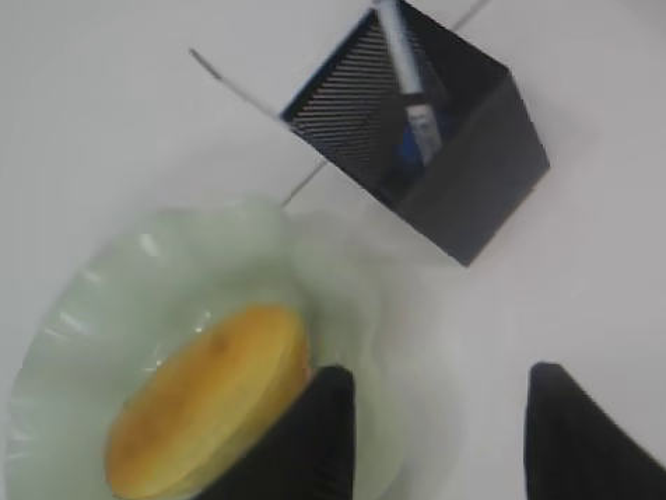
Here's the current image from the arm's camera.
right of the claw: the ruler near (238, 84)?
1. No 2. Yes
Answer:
1. No
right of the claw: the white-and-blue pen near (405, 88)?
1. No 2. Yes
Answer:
1. No
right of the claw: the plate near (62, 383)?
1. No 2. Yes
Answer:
1. No
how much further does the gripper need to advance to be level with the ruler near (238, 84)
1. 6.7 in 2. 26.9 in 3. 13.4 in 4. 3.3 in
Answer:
3. 13.4 in
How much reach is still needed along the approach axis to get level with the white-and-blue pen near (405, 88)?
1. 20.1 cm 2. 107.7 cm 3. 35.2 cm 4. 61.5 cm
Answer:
1. 20.1 cm
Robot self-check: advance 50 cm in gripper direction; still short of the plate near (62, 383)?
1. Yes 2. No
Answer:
2. No
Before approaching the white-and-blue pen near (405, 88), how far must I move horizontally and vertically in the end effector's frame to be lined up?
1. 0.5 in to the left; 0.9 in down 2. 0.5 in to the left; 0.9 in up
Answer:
2. 0.5 in to the left; 0.9 in up
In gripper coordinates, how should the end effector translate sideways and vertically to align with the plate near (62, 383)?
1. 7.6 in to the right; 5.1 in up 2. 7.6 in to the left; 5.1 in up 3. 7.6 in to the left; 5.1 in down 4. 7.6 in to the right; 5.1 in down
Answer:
3. 7.6 in to the left; 5.1 in down
